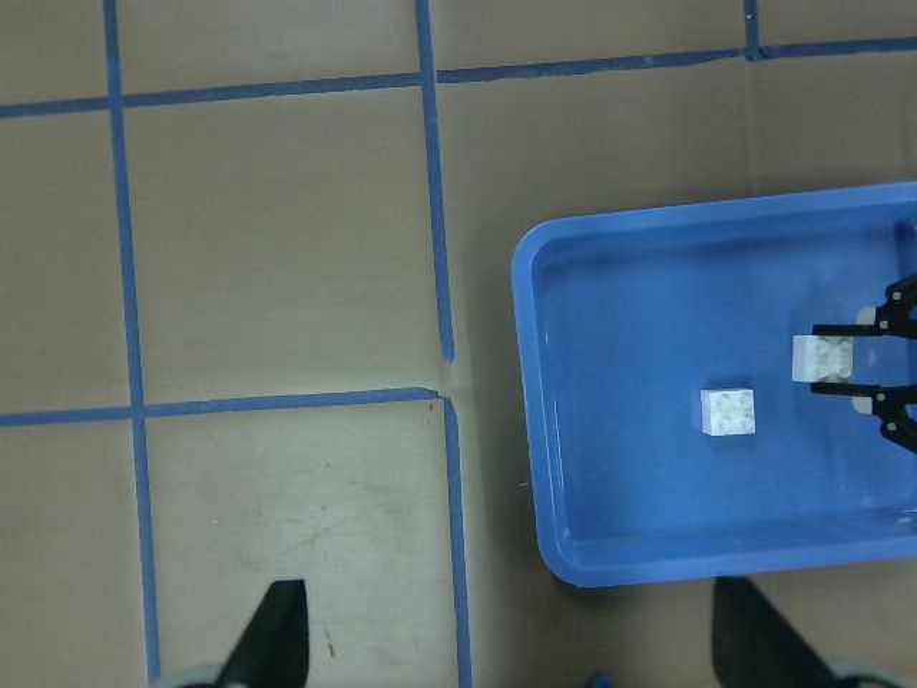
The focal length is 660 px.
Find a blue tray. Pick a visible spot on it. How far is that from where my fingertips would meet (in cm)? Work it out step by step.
Where the fingertips would meet: at (513, 585), depth ≈ 16.0 cm
Blue tray: at (648, 308), depth ≈ 50.6 cm
Ahead = object depth − fingertip depth = 50.6 − 16.0 = 34.6 cm
Right of the fingertips ≈ 12.9 cm
Down from the fingertips ≈ -8.6 cm
Distance = √(ahead² + right² + down²) = √(34.6² + 12.9² + (-8.6)²) = 37.9 cm
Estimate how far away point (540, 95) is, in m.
0.508
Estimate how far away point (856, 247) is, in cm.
50.2
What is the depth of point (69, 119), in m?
0.516
